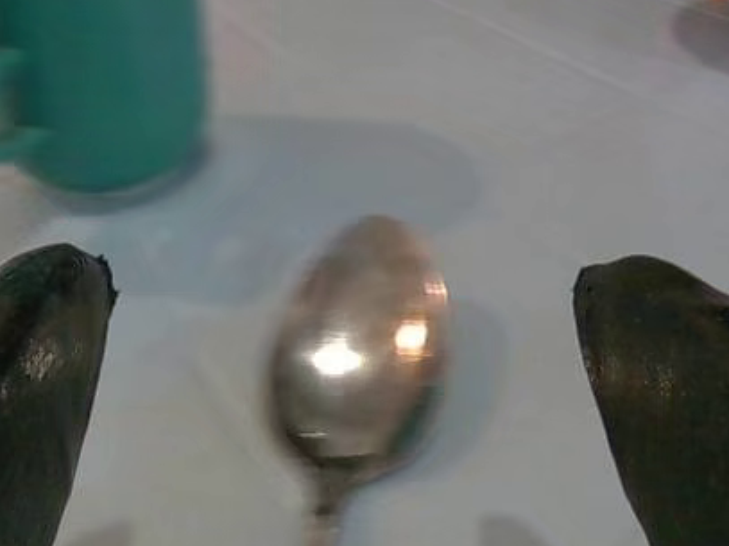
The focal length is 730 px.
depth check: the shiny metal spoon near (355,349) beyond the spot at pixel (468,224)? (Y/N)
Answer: N
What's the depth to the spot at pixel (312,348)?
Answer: approximately 15.5 centimetres
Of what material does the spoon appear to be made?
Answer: The spoon appears to be made of metal.
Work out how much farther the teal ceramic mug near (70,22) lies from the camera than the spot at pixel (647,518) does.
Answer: approximately 9.7 centimetres
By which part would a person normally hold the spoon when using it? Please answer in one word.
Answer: Handle
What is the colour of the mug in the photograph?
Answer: Teal green.
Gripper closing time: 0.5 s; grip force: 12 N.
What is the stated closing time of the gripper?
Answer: The stated closing time of the gripper is 0.5 s.
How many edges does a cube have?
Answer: Twelve edges.
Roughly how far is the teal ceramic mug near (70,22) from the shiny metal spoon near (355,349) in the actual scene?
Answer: approximately 11.8 centimetres
